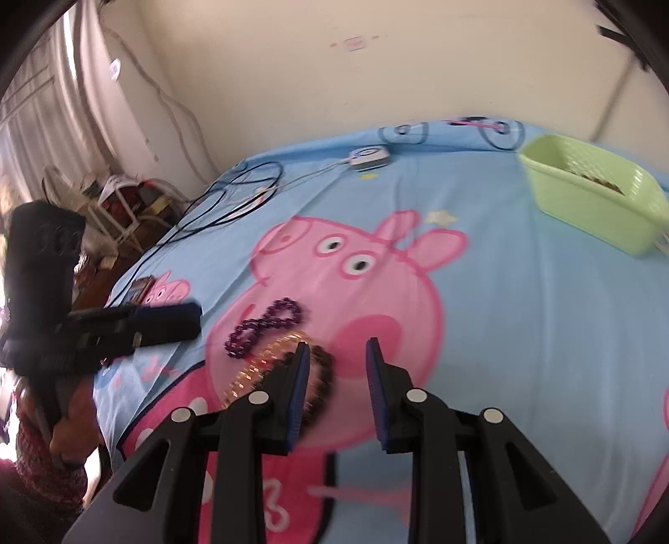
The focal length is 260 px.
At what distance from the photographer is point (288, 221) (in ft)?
0.997

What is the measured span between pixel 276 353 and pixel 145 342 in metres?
0.087

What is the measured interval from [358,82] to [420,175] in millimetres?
226

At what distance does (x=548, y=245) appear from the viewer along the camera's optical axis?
15.4 cm

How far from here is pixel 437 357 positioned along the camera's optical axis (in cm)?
13.2

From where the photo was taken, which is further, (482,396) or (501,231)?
(501,231)

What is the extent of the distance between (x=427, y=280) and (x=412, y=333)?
45mm

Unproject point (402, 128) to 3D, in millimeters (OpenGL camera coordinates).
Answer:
(104, 250, -344)

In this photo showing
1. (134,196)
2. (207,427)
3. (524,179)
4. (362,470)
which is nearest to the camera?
(207,427)

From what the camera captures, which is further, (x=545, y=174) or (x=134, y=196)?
(x=134, y=196)

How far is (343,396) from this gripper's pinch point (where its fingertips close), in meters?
0.025

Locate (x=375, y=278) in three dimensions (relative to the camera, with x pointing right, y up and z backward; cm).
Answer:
(2.9, 0.6, -19.2)

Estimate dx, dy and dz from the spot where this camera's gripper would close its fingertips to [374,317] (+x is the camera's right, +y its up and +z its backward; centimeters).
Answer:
(2.3, 1.6, -3.8)

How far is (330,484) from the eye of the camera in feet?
0.329

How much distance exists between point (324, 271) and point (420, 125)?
0.972 ft

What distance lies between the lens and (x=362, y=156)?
0.371 m

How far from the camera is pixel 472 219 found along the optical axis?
0.203 metres

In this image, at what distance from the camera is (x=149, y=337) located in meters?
0.112

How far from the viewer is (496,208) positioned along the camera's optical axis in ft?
0.670

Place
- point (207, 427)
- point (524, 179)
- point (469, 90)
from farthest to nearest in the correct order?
point (469, 90) > point (524, 179) > point (207, 427)

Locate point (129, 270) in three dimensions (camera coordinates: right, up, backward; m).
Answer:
(-0.452, 0.033, -0.426)

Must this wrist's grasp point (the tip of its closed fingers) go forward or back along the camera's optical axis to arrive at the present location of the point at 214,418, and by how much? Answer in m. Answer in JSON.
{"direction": "back", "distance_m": 0.057}

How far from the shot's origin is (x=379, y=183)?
0.306m

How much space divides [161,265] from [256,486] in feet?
1.439

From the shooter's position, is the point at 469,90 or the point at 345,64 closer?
the point at 469,90

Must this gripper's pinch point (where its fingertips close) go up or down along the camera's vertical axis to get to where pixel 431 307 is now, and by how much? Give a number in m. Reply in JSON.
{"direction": "up", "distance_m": 0.023}

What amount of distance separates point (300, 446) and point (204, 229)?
40.4 cm
